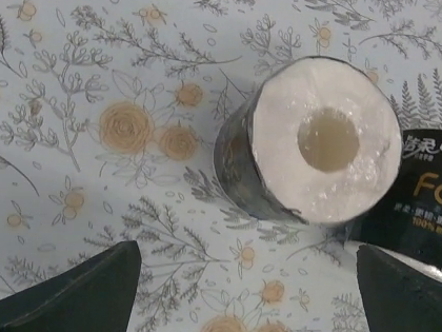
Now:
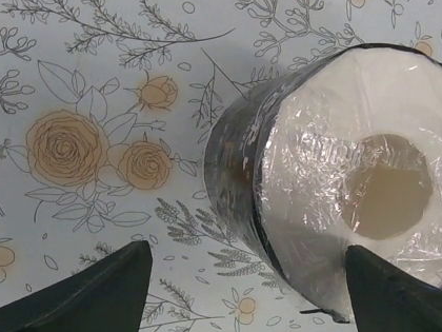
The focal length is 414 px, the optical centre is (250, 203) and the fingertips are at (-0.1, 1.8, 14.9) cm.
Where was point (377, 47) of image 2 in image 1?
[319, 58]
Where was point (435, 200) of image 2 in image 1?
[361, 149]
